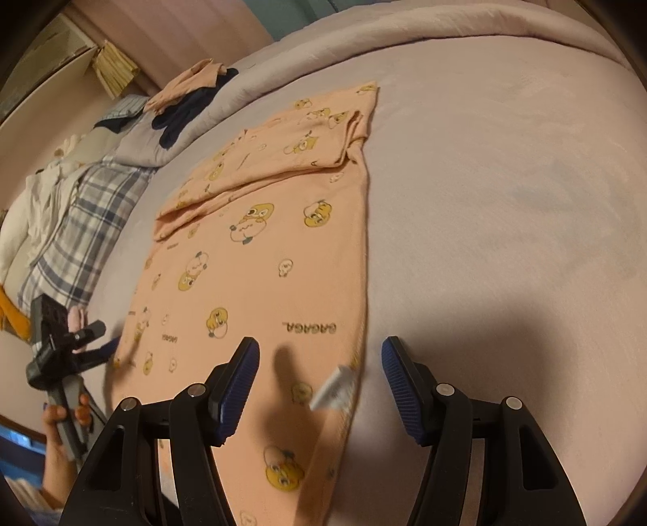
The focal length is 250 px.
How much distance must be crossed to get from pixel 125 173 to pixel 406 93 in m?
0.937

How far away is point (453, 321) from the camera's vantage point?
0.096 meters

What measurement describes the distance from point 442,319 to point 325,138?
17.7cm

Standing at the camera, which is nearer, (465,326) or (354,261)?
(465,326)

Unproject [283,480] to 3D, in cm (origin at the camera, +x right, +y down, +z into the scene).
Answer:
(-1.9, 9.9, 9.1)

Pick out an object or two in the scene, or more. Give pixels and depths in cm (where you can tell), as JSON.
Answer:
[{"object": "white label", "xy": [336, 387], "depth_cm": 10.6}, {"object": "plaid shirt", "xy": [81, 219]}]

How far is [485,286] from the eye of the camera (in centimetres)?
9.4

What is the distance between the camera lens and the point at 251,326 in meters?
0.146

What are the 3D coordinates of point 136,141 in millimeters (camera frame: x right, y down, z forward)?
(-686, -502, 625)

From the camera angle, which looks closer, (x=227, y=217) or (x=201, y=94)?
(x=227, y=217)

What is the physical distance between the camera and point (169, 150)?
0.626m

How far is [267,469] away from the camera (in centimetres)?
9.7

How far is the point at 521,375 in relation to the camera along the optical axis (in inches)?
2.75

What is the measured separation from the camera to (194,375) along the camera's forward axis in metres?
0.150

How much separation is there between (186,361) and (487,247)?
208 mm

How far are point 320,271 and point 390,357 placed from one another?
0.065 m

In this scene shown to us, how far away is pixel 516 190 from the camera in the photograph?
0.336 ft
